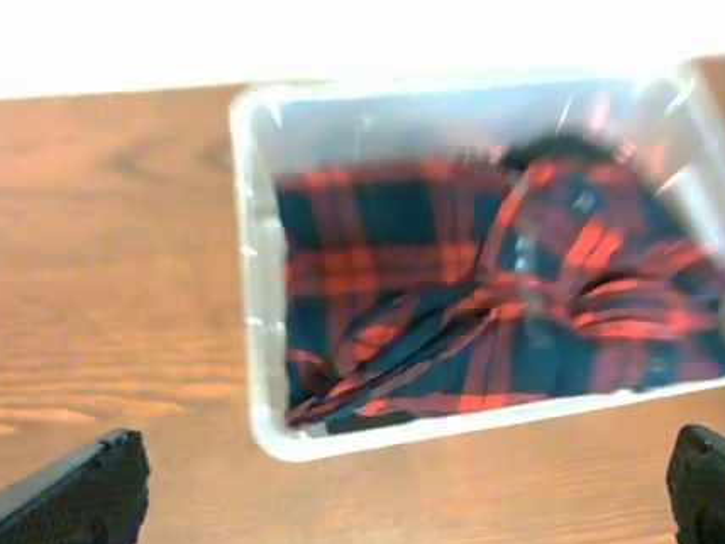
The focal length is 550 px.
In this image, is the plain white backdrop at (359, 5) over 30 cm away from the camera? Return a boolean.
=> true
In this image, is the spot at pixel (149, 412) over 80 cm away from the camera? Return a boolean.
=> false
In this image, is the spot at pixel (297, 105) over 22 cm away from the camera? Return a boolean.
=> true
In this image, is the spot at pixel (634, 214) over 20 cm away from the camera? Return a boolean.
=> true
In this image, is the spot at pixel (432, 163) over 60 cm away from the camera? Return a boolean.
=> false
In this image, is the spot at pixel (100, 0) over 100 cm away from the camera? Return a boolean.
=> false
